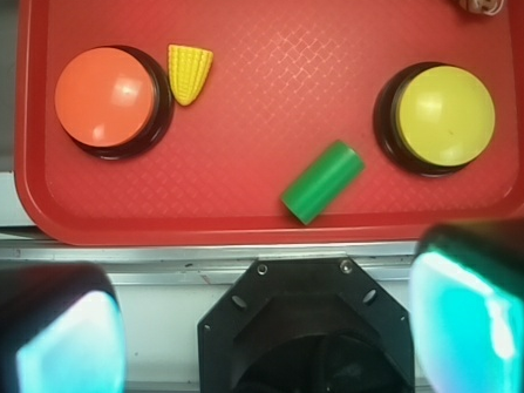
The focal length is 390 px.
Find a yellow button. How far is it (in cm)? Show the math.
Location: (446, 107)
Edge pixels: (445, 66), (445, 165)
Apparent span = 165 - 66 = 99 px
Physical span: about 6.9 cm
Distance = focal length * physical span / apparent span = 390 * 6.9 / 99 = 27.2 cm
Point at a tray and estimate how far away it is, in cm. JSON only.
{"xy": [347, 6], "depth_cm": 30.5}
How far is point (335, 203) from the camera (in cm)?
29.5
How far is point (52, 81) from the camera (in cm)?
29.7
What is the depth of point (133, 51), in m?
0.277
